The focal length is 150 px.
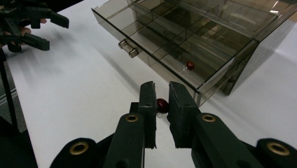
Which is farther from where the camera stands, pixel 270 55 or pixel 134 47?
pixel 270 55

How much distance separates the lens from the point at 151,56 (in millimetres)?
168

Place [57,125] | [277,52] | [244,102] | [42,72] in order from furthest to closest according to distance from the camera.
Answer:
[42,72]
[277,52]
[57,125]
[244,102]

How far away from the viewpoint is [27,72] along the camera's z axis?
32.7 cm

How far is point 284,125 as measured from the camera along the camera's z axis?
0.638 feet

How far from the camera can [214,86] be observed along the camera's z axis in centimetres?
15.3

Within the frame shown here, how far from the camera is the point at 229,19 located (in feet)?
0.560

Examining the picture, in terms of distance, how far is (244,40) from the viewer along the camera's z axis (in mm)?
155

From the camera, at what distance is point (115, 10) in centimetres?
27.3

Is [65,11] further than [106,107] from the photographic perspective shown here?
Yes

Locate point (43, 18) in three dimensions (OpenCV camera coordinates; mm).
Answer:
(-233, -146, 337)

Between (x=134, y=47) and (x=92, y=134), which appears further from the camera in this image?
(x=92, y=134)

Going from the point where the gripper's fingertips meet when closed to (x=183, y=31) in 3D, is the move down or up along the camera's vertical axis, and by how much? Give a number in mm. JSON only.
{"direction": "up", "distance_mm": 81}

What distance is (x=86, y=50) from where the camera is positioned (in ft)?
1.127

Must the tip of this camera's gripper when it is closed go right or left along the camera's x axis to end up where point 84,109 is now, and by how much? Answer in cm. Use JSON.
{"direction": "left", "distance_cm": 11.3}

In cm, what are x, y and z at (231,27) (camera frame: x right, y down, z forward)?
(8.8, -6.1, 16.2)

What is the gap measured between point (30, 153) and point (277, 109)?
476 millimetres

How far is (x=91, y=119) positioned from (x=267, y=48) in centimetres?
26.6

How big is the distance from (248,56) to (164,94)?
5.00 inches

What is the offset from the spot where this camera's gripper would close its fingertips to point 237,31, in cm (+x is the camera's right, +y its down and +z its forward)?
(8.3, -6.1, 4.5)

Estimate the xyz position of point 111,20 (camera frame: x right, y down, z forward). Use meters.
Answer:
(-0.068, -0.116, 0.276)

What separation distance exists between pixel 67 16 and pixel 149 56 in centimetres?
40.9

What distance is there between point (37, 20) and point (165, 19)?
294 millimetres

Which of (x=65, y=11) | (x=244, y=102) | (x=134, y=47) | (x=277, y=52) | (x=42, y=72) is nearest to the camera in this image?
(x=134, y=47)

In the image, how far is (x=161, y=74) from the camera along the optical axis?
0.180 meters

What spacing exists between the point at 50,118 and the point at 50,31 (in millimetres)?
282

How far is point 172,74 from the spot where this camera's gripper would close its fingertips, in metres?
0.044
